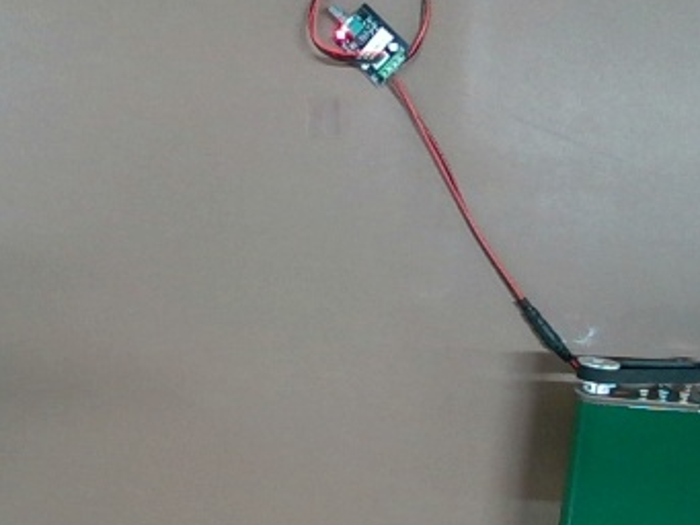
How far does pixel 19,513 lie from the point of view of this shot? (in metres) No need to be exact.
approx. 0.59 m
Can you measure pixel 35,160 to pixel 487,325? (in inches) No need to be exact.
approx. 14 in
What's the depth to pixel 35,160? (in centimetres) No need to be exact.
approx. 56 cm
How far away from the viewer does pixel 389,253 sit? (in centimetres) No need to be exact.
approx. 60 cm
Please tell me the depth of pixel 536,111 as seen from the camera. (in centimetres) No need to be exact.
approx. 60 cm
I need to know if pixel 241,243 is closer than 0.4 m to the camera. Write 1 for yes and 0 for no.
0
